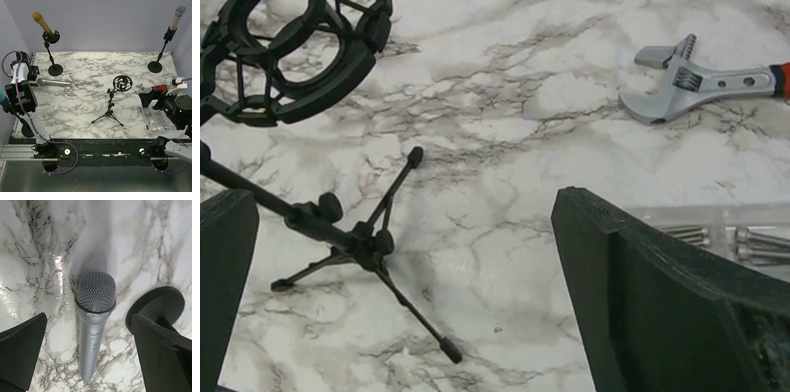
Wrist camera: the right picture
Determine whether the red-handled adjustable wrench at column 747, row 83 is within 810 mm of the end-effector fingertips. Yes or no?
Answer:
yes
